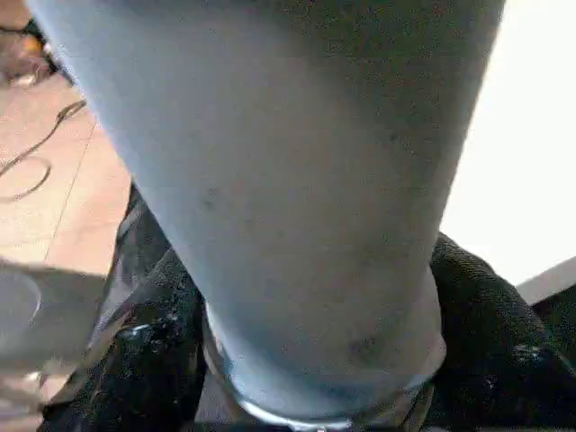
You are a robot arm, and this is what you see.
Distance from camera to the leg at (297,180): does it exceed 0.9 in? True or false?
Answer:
True
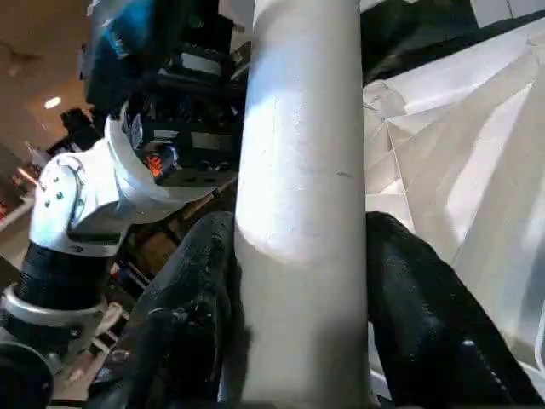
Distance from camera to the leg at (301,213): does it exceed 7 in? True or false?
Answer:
False
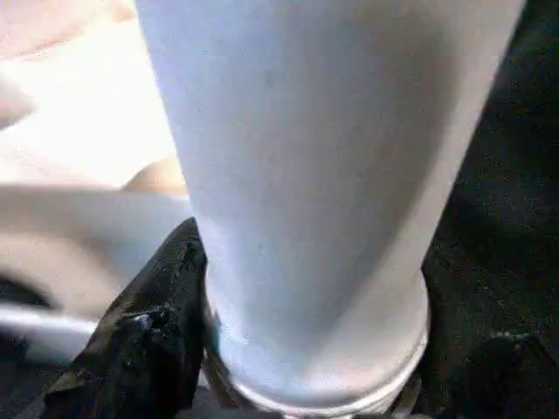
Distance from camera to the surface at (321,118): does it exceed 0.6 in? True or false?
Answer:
True
